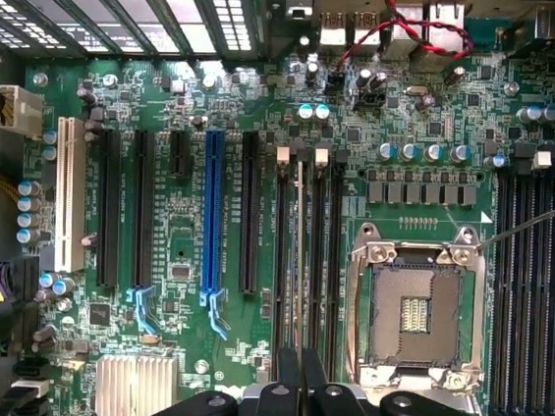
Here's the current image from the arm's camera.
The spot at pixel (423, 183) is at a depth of 22.0 cm.
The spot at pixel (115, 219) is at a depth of 22.2 cm.
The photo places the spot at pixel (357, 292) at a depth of 22.1 cm.
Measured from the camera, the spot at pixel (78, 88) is 22.5 cm away.
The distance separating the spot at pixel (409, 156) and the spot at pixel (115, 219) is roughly 17.1 cm.
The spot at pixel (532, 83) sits 22.2 cm from the camera.
